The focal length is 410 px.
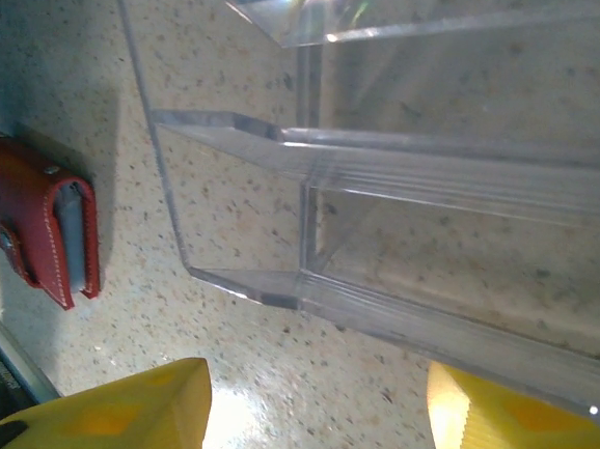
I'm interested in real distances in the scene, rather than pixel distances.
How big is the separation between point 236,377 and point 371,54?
0.130 meters

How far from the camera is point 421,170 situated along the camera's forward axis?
0.098 m

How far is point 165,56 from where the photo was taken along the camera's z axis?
150 mm

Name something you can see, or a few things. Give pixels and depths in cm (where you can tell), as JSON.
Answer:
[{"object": "clear plastic tray", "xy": [414, 181]}, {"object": "card holder", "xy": [30, 218], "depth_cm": 21.0}]

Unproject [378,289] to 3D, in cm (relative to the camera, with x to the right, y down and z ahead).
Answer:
(2.2, 1.8, 11.3)

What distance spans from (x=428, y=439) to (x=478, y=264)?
0.180ft

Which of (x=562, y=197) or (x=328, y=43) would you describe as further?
(x=328, y=43)

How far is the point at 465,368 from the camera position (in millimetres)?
81

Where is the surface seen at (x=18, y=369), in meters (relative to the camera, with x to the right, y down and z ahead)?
(-0.242, 0.125, 0.352)

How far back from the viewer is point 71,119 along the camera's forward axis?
8.11 inches

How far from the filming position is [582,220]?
0.079 metres

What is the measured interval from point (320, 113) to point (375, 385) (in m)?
0.081

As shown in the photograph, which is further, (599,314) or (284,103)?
(284,103)

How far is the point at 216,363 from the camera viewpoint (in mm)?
171

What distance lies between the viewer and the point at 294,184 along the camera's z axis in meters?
0.124

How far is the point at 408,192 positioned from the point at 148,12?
119mm

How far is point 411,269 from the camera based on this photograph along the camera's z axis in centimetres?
10.5

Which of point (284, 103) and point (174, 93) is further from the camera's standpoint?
point (174, 93)
